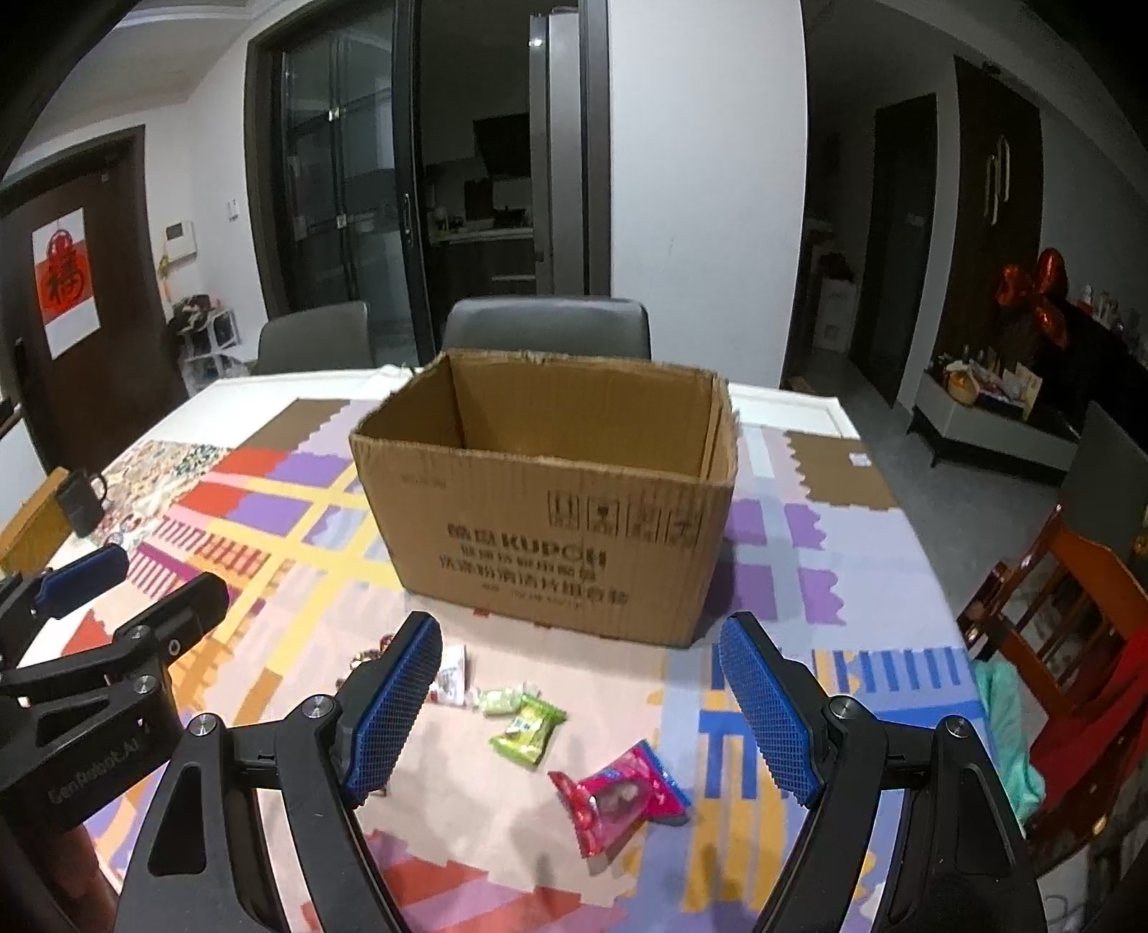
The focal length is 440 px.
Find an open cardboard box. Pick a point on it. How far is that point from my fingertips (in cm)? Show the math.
Where the fingertips would meet: pixel (583, 616), depth ≈ 12.9 cm
Open cardboard box: pixel (553, 494), depth ≈ 23.2 cm
Ahead = object depth − fingertip depth = 23.2 − 12.9 = 10.3 cm
Right of the fingertips ≈ -1.5 cm
Down from the fingertips ≈ -3.6 cm
Straight-line distance = √(ahead² + right² + down²) = √(10.3² + (-1.5)² + (-3.6)²) = 11.0 cm
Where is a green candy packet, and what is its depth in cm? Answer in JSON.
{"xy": [527, 729], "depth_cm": 24.2}
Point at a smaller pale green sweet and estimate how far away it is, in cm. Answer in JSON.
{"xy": [497, 700], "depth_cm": 26.1}
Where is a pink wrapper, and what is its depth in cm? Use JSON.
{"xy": [620, 793], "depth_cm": 19.9}
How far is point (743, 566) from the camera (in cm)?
36.2
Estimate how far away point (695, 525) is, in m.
0.22
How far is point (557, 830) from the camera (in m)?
0.20
